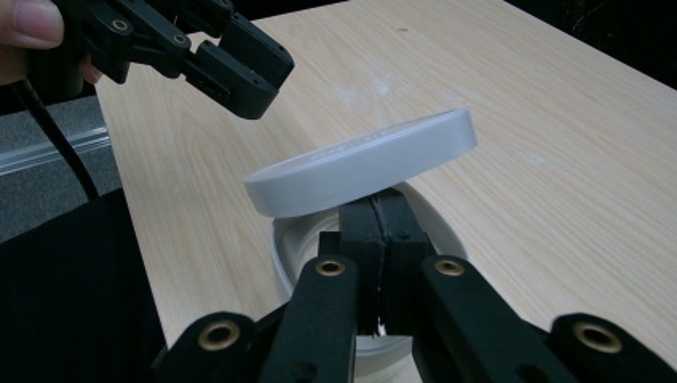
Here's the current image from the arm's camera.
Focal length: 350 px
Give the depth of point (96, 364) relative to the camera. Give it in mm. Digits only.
269
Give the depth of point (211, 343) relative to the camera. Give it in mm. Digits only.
56
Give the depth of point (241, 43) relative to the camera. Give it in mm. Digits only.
180
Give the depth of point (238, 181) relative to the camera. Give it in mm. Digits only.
292
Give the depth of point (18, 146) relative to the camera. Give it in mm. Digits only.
1105
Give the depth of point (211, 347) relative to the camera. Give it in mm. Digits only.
55
